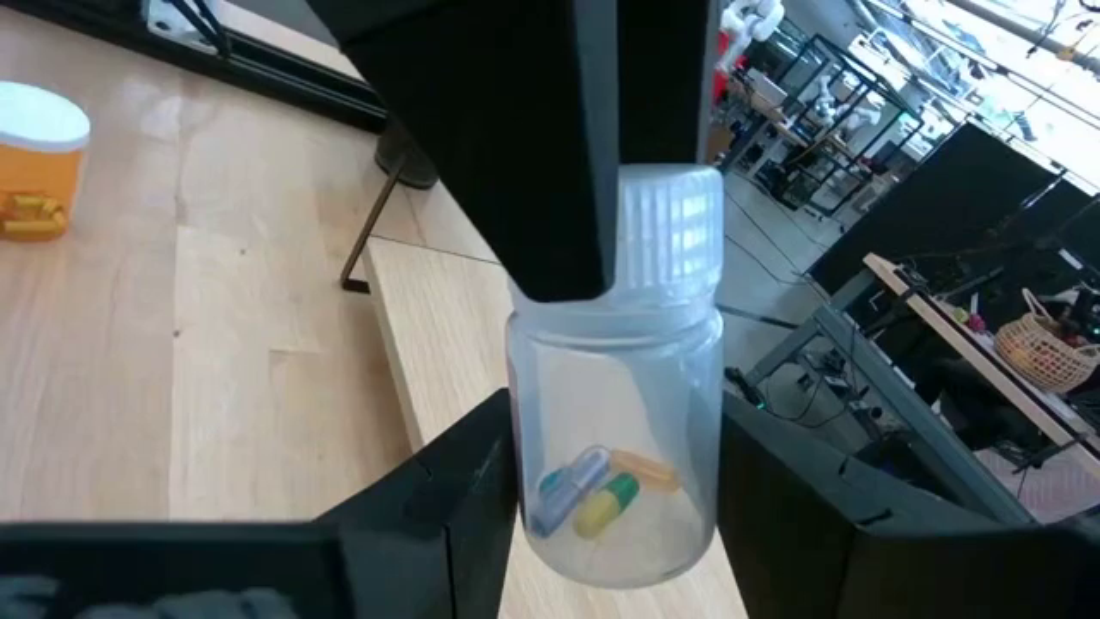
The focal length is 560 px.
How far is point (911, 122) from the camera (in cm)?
452.4
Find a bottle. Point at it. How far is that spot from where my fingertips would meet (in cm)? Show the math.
Where the fingertips would meet: pixel (606, 405), depth ≈ 10.9 cm
Bottle: pixel (616, 353), depth ≈ 7.8 cm
Ahead = object depth - fingertip depth = 7.8 - 10.9 = -3.1 cm
Right of the fingertips ≈ -0.2 cm
Down from the fingertips ≈ -1.3 cm
Distance = √(ahead² + right² + down²) = √((-3.1)² + (-0.2)² + (-1.3)²) = 3.4 cm
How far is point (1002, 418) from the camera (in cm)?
228.0
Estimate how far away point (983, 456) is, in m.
2.246
